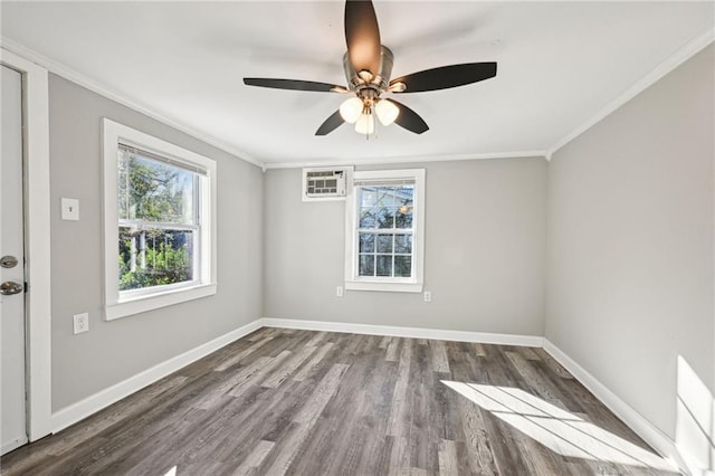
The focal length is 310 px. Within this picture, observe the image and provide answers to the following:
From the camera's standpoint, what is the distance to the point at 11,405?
69.6 inches

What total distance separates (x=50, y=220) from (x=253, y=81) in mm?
1554

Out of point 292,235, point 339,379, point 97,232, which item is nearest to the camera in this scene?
point 97,232

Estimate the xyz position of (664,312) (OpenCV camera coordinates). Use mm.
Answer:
(1786, 433, 1820)

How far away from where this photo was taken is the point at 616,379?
2.26 metres

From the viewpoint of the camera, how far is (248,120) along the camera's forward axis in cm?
277

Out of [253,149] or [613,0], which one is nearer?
[613,0]

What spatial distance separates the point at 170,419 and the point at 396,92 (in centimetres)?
252

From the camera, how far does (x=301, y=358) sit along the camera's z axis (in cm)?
321

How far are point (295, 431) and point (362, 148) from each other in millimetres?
2788

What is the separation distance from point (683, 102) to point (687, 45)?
11.1 inches

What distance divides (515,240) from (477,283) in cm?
67

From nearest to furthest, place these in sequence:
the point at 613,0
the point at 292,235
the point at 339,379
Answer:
the point at 613,0 < the point at 339,379 < the point at 292,235

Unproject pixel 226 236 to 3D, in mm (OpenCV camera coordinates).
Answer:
(-1503, -19, 3578)

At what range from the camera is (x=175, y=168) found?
294 cm

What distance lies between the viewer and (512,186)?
3684 millimetres

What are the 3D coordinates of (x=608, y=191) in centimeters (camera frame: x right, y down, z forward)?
(193, -36, 240)

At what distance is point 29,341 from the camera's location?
1.83 meters

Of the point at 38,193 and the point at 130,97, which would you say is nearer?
the point at 38,193

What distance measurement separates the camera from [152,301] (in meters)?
2.60

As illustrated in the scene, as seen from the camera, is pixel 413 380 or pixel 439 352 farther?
pixel 439 352

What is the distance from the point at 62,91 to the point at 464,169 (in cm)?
367

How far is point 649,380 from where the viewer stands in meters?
1.93
